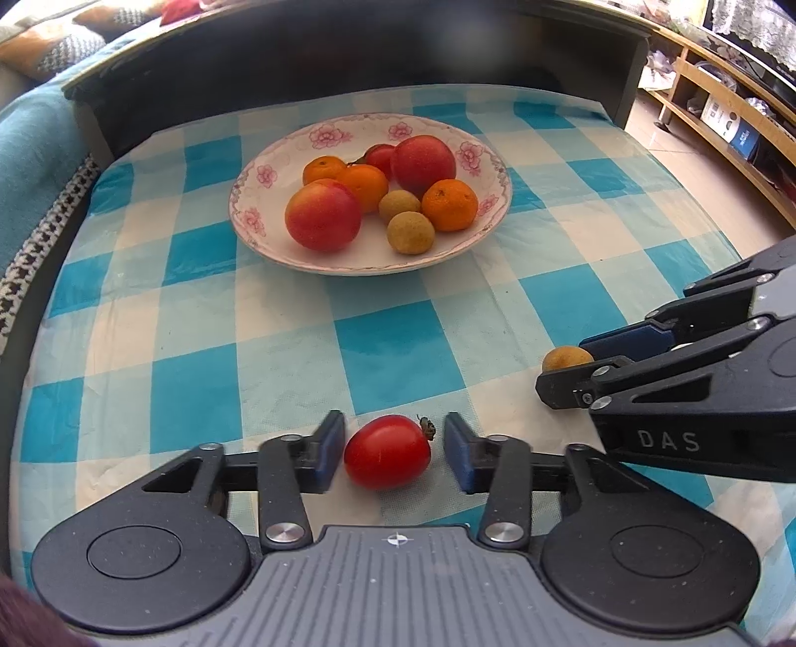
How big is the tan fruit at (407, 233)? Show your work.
Actual size: about 2.7 cm
Opposite edges: (386, 233), (434, 233)
Size in pixels = 434 - 386 = 48 px
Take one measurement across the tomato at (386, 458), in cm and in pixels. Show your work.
Actual size: about 3.0 cm
Opposite edges: (383, 489), (391, 414)
Size in pixels = sqrt((391 - 383)^2 + (489 - 414)^2) = 75 px
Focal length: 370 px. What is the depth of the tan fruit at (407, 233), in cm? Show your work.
Distance = focal length * actual size / size in pixels = 370 * 2.7 / 48 = 20.8 cm
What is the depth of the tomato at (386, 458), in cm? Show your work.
Distance = focal length * actual size / size in pixels = 370 * 3.0 / 75 = 14.8 cm
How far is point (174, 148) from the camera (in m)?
0.272
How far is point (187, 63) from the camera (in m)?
0.218
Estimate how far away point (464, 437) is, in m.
0.121
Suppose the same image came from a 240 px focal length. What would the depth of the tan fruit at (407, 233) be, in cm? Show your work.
Distance = focal length * actual size / size in pixels = 240 * 2.7 / 48 = 13.5 cm
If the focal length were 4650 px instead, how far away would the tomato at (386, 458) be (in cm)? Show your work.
Distance = focal length * actual size / size in pixels = 4650 * 3.0 / 75 = 186.0 cm
